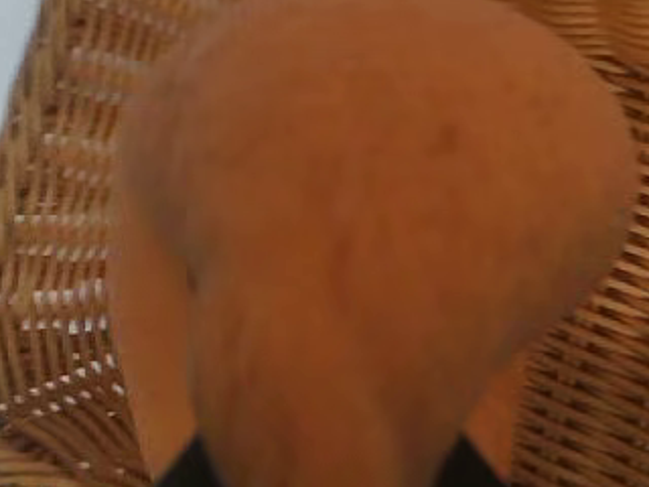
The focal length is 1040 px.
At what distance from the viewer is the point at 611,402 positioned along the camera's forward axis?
0.287m

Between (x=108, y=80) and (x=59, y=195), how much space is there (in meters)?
0.036

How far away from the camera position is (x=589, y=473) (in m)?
0.289

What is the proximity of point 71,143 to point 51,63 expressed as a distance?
2.4cm

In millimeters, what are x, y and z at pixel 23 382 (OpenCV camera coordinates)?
(-82, 38, 291)

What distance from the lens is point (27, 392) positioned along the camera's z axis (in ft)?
0.954

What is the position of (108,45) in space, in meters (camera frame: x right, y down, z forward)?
(-0.061, -0.056, 0.291)

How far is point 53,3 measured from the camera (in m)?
0.278

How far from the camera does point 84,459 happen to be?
279mm

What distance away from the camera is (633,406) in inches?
11.17

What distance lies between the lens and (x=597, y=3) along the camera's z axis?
10.35 inches

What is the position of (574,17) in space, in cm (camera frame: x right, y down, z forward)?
(6.7, -6.1, 27.5)

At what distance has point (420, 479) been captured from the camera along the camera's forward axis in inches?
3.49

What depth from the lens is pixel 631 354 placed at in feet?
0.936
